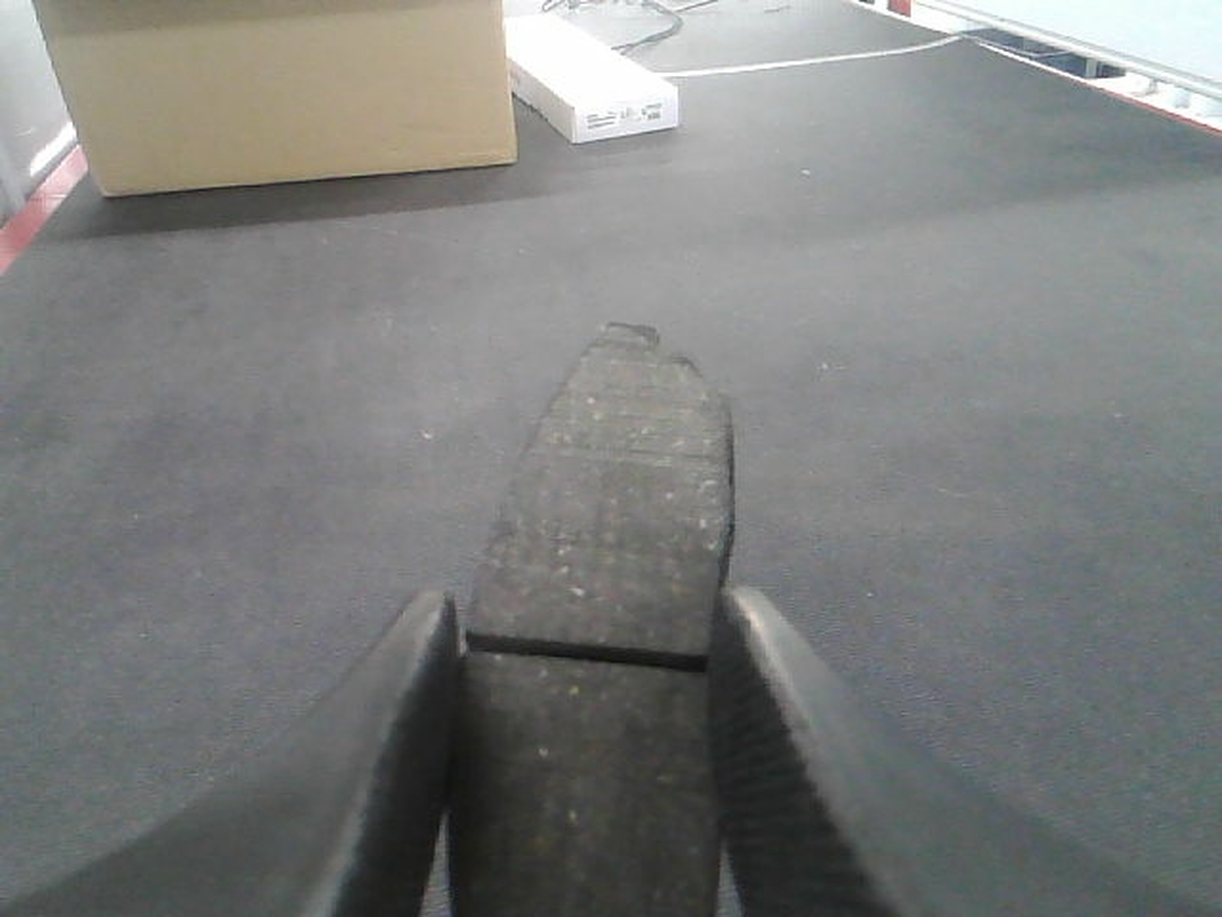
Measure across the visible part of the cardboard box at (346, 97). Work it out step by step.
True size ≈ 44.1 cm
Endpoints: (65, 97), (508, 97)
Size in pixels = 508 - 65 = 443 px
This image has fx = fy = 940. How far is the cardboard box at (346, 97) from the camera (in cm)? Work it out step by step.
Depth = focal length × true size / size in pixels = 940 × 44.1 / 443 = 93.6 cm
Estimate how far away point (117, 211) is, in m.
0.981
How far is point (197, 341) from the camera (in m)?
0.722
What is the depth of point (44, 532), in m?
0.526
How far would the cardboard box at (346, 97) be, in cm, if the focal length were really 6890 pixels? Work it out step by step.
Depth = focal length × true size / size in pixels = 6890 × 44.1 / 443 = 685.9 cm
